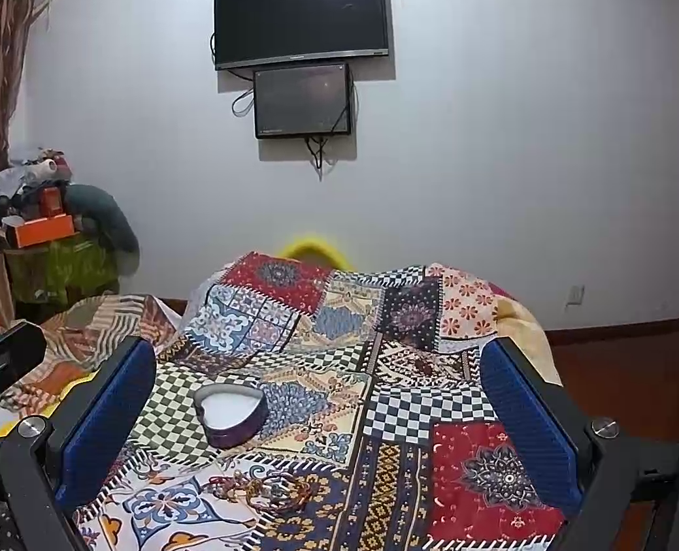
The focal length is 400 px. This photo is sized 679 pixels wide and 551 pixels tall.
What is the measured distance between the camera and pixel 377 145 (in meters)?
1.57

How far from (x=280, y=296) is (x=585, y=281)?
1.47 meters

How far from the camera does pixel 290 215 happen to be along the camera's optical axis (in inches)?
67.83

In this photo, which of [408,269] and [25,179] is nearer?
[408,269]

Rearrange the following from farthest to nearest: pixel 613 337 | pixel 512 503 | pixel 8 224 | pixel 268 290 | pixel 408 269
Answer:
pixel 613 337 > pixel 8 224 > pixel 408 269 > pixel 268 290 > pixel 512 503

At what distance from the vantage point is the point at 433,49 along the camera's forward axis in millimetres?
1413

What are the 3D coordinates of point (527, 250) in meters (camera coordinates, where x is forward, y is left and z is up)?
(1.639, -0.827, 0.093)

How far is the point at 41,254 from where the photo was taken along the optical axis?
56.31 inches

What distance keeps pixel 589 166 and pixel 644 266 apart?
0.61 meters

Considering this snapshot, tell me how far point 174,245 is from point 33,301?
0.79m

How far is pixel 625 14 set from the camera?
3.942ft

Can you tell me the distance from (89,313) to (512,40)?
6.340 feet

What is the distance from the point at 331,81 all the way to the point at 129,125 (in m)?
1.02

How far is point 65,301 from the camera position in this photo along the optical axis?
58.93 inches

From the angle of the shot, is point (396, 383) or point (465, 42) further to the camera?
point (465, 42)

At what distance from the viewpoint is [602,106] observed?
1375 mm

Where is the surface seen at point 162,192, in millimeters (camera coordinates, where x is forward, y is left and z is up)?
(1761, 839, 381)

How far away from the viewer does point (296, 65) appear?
4.755 feet

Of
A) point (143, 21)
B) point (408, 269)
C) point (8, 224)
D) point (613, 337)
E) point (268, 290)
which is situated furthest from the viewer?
point (613, 337)

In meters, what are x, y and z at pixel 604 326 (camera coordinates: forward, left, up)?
(1.704, -1.324, -0.288)

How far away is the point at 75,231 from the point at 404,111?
154.0 cm

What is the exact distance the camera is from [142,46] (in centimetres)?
153.7

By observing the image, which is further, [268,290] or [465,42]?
[465,42]
